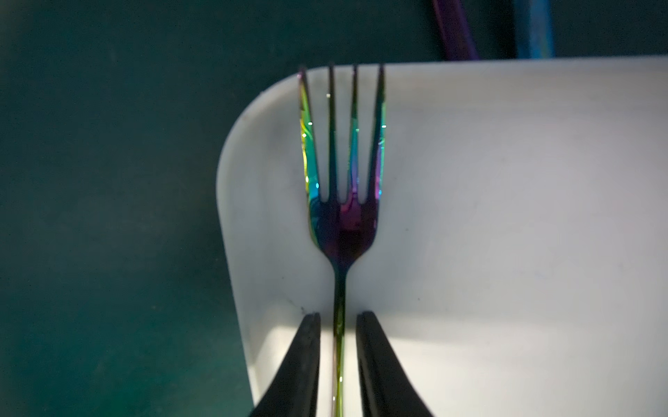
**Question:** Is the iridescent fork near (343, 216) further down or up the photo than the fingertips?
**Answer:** Up

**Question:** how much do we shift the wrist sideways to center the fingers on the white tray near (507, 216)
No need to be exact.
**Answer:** Right by 2 inches

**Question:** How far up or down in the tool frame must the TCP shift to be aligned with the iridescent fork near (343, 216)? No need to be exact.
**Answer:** Up by 2 inches

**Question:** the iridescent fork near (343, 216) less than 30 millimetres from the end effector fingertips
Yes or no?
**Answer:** No

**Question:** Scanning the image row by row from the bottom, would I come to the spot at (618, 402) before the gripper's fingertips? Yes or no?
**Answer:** Yes

